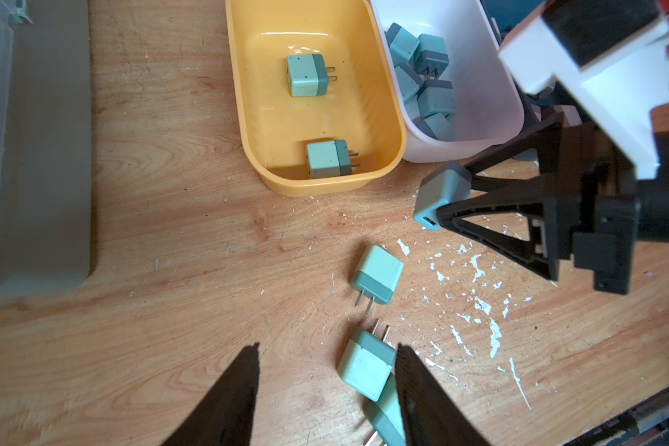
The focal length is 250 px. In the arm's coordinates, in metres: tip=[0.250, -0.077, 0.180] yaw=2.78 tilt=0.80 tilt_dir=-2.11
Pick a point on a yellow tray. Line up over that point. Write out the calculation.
Yellow tray: pixel (349, 115)
Spot straight below the gripper: (293, 323)
Offset right in the picture ≈ 0.062 m
Offset up in the picture ≈ 0.234 m
Picture right, in the arm's axes = (cos(yaw), sin(yaw)) = (cos(2.78), sin(2.78)) = (-0.935, 0.354)
Picture up, in the arm's axes = (-sin(yaw), cos(yaw)) = (-0.354, -0.935)
Move = offset right · picture right + offset up · picture up = 0.062 · (-0.935, 0.354) + 0.234 · (-0.354, -0.935) = (-0.141, -0.197) m
New position = tip + move = (0.250, -0.077) + (-0.141, -0.197) = (0.109, -0.274) m
Length of the move = √((-0.141)² + (-0.197)²) = 0.242 m
Lined up before moving (within 0.02 m)? 0.242 ≥ 0.02, so no
